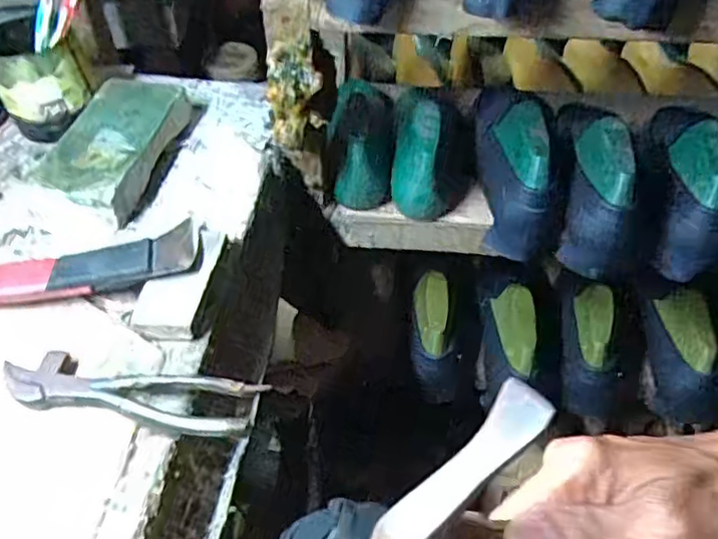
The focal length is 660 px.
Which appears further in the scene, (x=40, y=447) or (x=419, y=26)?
(x=419, y=26)

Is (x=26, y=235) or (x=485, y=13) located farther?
(x=26, y=235)

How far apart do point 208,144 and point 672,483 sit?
536 millimetres

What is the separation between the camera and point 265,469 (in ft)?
3.381

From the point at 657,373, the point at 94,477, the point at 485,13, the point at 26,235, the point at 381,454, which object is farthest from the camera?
the point at 381,454

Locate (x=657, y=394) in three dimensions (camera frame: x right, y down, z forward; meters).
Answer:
(0.403, 0.170, 0.883)

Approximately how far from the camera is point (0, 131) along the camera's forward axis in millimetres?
699

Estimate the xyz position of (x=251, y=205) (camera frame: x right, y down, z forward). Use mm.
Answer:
(-99, -58, 603)

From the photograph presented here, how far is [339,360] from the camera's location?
770 mm

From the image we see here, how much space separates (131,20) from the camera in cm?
94.0

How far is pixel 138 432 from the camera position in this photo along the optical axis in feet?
1.446

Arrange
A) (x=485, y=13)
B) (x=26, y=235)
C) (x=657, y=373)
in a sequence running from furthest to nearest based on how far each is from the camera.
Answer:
1. (x=657, y=373)
2. (x=26, y=235)
3. (x=485, y=13)

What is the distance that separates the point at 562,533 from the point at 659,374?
691 millimetres

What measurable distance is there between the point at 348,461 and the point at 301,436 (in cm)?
8.4

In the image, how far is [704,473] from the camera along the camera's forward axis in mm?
285

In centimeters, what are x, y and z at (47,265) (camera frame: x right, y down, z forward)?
(-25.5, -0.3, 53.9)

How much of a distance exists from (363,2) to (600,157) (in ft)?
0.952

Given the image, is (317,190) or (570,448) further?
(317,190)

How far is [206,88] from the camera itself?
29.10 inches

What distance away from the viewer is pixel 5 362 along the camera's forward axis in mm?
476

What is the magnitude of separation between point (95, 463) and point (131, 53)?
0.702 m

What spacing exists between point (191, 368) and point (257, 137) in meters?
0.290

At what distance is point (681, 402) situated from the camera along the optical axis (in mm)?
887
